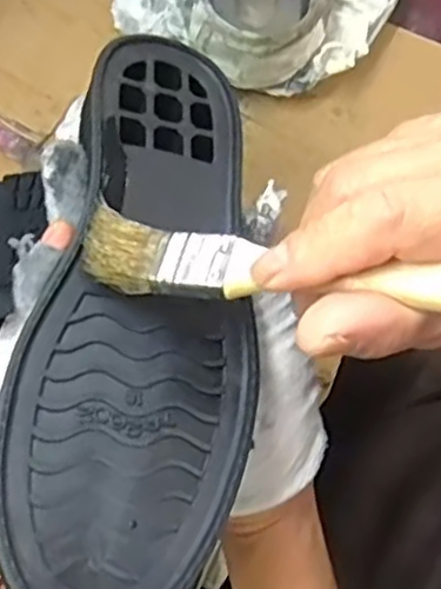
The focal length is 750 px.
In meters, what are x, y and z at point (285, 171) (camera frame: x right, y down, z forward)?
(0.040, -0.076, 0.458)

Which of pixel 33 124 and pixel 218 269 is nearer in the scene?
pixel 218 269

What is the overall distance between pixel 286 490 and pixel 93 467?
0.290ft

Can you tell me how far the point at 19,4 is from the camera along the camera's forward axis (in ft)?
1.578

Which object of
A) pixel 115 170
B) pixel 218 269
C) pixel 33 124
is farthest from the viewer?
pixel 33 124

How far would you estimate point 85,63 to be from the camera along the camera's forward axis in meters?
0.470

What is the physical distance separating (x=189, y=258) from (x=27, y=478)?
80 millimetres

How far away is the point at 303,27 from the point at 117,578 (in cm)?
31.4

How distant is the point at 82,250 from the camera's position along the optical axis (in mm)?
248

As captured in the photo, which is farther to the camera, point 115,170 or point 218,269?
point 115,170

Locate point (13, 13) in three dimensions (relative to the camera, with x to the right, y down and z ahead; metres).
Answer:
(-0.136, -0.184, 0.480)

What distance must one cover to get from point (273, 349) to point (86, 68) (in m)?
0.278

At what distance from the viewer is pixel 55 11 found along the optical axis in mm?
481

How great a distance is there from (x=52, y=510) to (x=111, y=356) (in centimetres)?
5.1

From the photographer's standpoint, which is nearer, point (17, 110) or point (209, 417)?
point (209, 417)

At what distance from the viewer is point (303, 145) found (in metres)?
0.462

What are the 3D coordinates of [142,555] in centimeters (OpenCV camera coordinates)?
(-2.2, 7.4, 21.9)

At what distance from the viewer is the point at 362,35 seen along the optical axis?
0.445 meters

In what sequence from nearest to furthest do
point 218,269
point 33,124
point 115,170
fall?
point 218,269 < point 115,170 < point 33,124

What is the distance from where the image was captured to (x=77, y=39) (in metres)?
0.474

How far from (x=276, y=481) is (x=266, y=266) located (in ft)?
0.332

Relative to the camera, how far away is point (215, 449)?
24.2cm

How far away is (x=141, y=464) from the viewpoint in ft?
0.764
